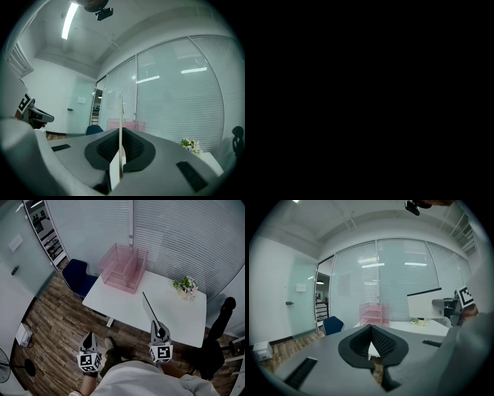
How far apart are the spot at pixel (x=145, y=128) and the spot at pixel (x=140, y=112) in real space, point to point?
(A) 0.22 metres (B) 0.14 metres
A
Which sits further from the lens, the spot at pixel (x=140, y=112) or the spot at pixel (x=102, y=65)?
(A) the spot at pixel (x=140, y=112) (B) the spot at pixel (x=102, y=65)
B
Which one is more in the foreground, the spot at pixel (x=73, y=125) or the spot at pixel (x=76, y=72)?
(A) the spot at pixel (x=76, y=72) (B) the spot at pixel (x=73, y=125)
B
How far away from the viewer does the spot at pixel (x=79, y=102) sit?
(A) 1.92 metres (B) 3.73 metres
A
How much is the distance from the spot at pixel (x=73, y=125) to the spot at pixel (x=79, y=102)?
(A) 2.42 metres (B) 0.56 metres (C) 1.49 metres (D) 0.92 metres
D
